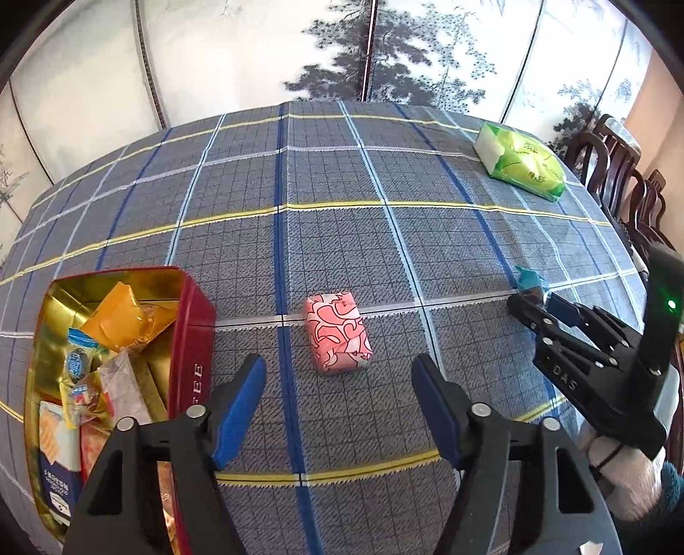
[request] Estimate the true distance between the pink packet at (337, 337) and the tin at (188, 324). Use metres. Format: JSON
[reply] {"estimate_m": 0.088}
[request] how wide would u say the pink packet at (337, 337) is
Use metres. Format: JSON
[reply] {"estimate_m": 0.035}
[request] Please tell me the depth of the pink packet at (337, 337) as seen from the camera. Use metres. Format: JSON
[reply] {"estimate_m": 0.151}
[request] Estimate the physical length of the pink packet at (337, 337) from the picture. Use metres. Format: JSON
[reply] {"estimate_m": 0.050}
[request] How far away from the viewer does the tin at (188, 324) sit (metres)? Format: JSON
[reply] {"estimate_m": 0.132}
